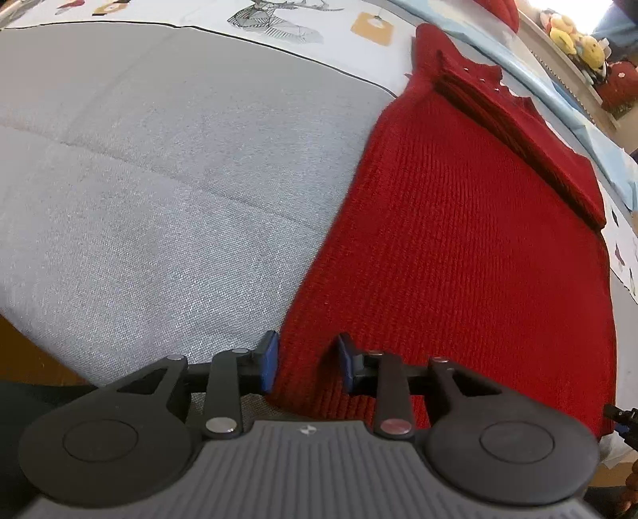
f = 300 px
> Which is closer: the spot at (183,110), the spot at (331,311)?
spot at (331,311)
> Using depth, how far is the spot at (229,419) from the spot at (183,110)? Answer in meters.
0.228
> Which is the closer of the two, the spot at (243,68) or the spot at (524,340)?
spot at (524,340)
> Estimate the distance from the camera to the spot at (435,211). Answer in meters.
0.219
